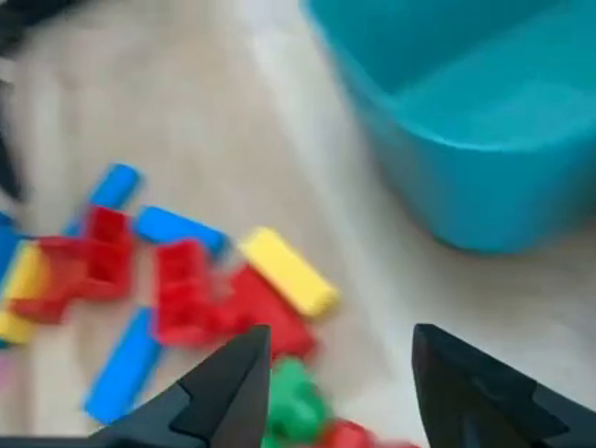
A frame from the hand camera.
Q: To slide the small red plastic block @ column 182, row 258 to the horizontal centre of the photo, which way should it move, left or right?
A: Right
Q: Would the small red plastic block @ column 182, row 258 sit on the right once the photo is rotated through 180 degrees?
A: Yes
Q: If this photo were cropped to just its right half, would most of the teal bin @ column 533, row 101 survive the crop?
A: Yes
